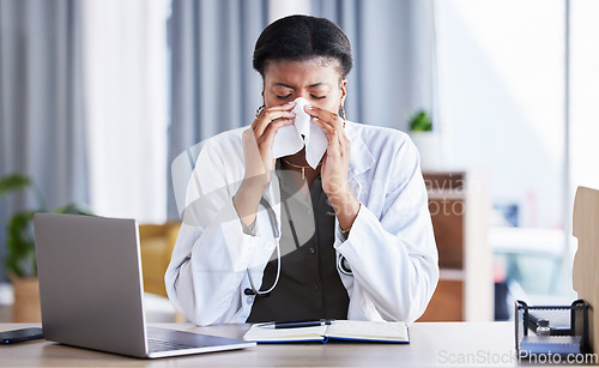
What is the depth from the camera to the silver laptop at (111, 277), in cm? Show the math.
Opposite edges: (43, 334), (254, 345)
Real size parallel to the image plane ~ 32.8 cm
Size in the image = sqrt((254 - 43)**2 + (345 - 334)**2) = 211 px
Focal length ~ 1480 px
Depth = focal length * real size / size in the image = 1480 * 32.8 / 211 = 230.1 cm
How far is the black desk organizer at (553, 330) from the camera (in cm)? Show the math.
Opposite edges: (514, 333), (591, 333)
Real size parallel to the image plane ~ 12.0 cm
Size in the image = 591 - 514 = 77 px
Depth = focal length * real size / size in the image = 1480 * 12.0 / 77 = 230.6 cm
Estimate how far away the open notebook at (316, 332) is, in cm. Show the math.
Opposite edges: (246, 331), (409, 331)
Real size parallel to the image plane ~ 26.1 cm
Size in the image = 409 - 246 = 163 px
Depth = focal length * real size / size in the image = 1480 * 26.1 / 163 = 237.0 cm
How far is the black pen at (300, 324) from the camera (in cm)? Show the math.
Opposite edges: (257, 326), (332, 322)
Real size parallel to the image plane ~ 12.3 cm
Size in the image = sqrt((332 - 257)**2 + (326 - 322)**2) = 75 px
Depth = focal length * real size / size in the image = 1480 * 12.3 / 75 = 242.7 cm
